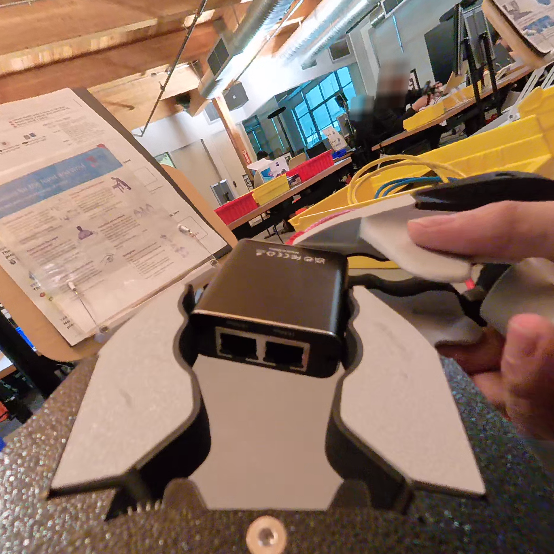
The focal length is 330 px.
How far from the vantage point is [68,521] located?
4.9cm

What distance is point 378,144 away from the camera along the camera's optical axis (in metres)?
3.450

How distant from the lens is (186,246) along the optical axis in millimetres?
543

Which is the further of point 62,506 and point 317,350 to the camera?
point 317,350

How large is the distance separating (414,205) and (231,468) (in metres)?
0.229

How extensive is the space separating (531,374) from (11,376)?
4.065 meters

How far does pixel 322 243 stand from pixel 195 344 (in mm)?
75

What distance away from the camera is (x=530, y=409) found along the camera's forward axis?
4.22 inches

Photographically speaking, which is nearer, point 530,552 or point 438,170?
point 530,552

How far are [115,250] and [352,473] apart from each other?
0.515 metres

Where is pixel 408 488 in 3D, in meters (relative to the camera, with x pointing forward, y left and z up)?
(0.057, -0.024, -0.040)

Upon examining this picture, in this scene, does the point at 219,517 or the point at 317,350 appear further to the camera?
the point at 317,350

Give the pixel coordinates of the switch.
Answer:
(272,306)

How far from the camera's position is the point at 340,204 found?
0.638 m

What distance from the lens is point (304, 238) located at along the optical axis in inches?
6.08

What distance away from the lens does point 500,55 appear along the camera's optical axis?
3.837m

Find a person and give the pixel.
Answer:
[385, 111]

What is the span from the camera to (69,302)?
17.38 inches

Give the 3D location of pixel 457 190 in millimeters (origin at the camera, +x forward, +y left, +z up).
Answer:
(145, -76, 35)
